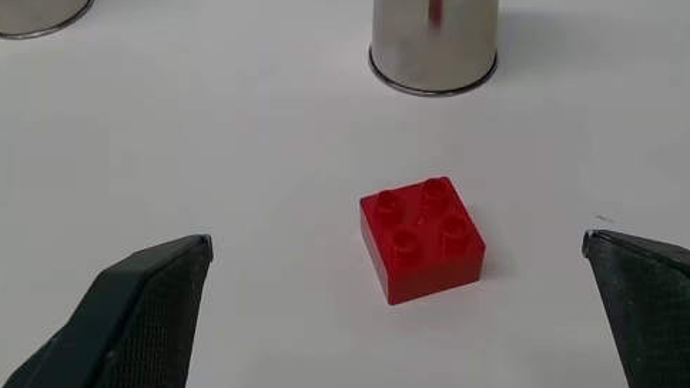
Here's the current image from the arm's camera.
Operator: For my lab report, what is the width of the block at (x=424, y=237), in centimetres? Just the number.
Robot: 3.4
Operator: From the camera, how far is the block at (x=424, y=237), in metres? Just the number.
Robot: 0.176
